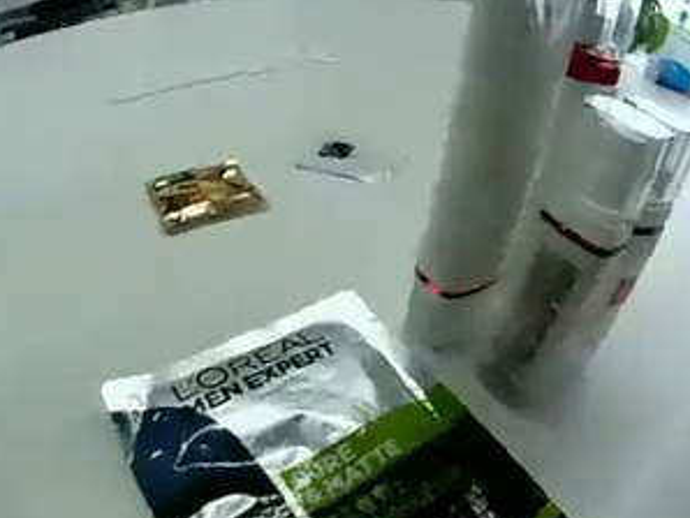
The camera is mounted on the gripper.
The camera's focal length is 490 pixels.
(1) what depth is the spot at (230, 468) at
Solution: 15.0 centimetres
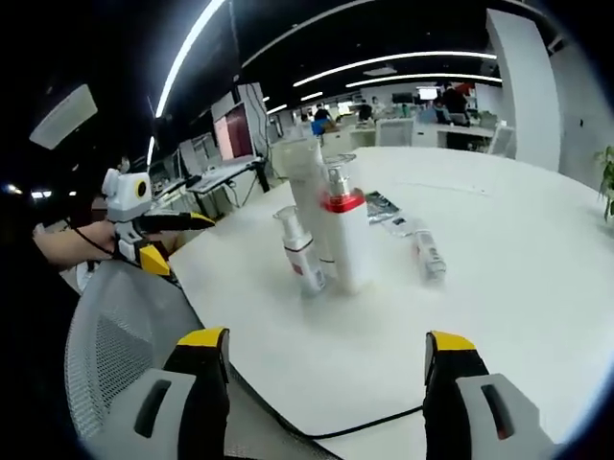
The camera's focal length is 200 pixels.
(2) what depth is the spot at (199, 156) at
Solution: 404.0 centimetres
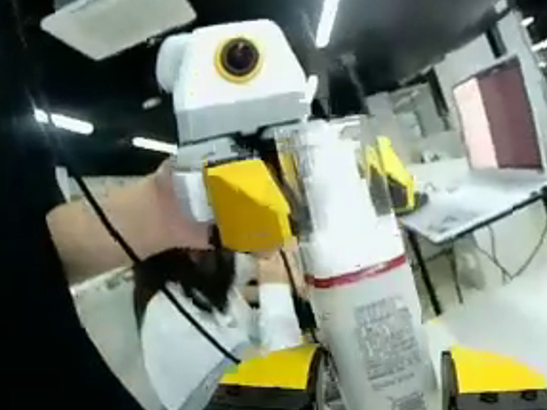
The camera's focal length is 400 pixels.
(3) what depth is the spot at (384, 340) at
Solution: 10.2 centimetres
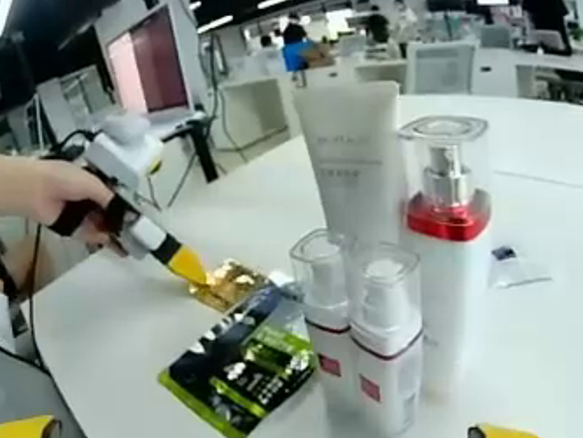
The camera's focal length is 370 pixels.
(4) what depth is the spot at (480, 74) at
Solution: 191.4 centimetres
